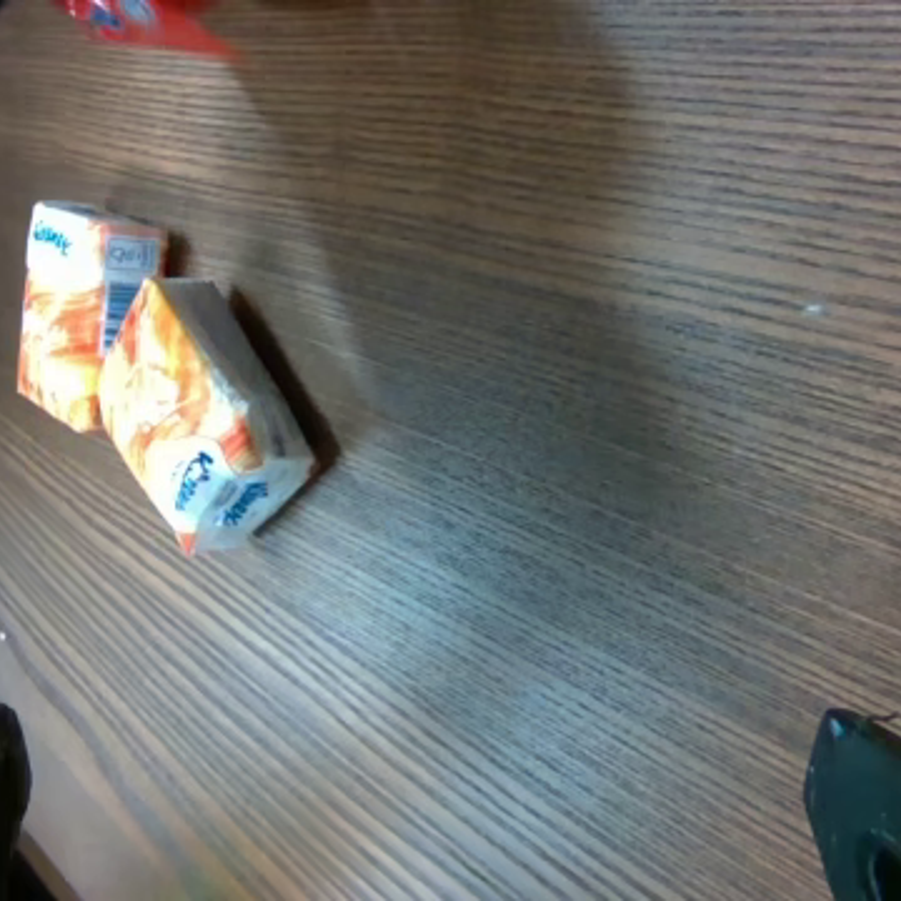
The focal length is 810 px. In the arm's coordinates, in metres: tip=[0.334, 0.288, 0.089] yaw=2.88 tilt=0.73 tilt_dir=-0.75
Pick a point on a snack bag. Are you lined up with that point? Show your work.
Snack bag: pixel (201, 424)
Going straight down, the gripper lands at: (708, 573)
Gap right in the image ≈ -0.134 m
Gap up in the image ≈ 0.026 m
Image right, in the arm's axes = (cos(yaw), sin(yaw)) = (cos(2.88), sin(2.88)) = (-0.966, 0.259)
Image up, in the arm's axes = (-sin(yaw), cos(yaw)) = (-0.259, -0.966)
Move = gap right * image right + gap up * image up = -0.134 * (-0.966, 0.259) + 0.026 * (-0.259, -0.966) = (0.123, -0.060) m
New position = tip + move = (0.334, 0.288) + (0.123, -0.060) = (0.457, 0.228) m
Distance to move = sqrt(0.123^2 + (-0.060)^2) = 0.137 m
Lined up (within 0.02 m)? 0.137 >= 0.02, so no
